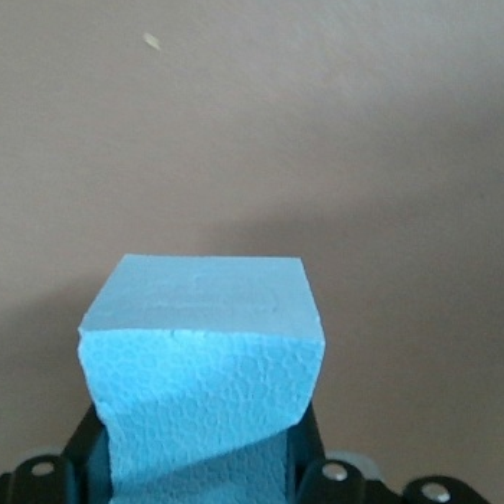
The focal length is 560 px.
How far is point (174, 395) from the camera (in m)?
0.132
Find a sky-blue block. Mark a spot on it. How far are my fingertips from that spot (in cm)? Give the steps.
Where the fingertips would meet: pixel (202, 446), depth ≈ 16.4 cm
Sky-blue block: pixel (202, 347), depth ≈ 12.8 cm
Ahead = object depth - fingertip depth = 12.8 - 16.4 = -3.6 cm
Right of the fingertips ≈ 0.2 cm
Down from the fingertips ≈ -3.6 cm
Total distance = √(ahead² + right² + down²) = √((-3.6)² + 0.2² + (-3.6)²) = 5.1 cm
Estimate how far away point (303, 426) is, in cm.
13.9
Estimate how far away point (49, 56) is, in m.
0.249
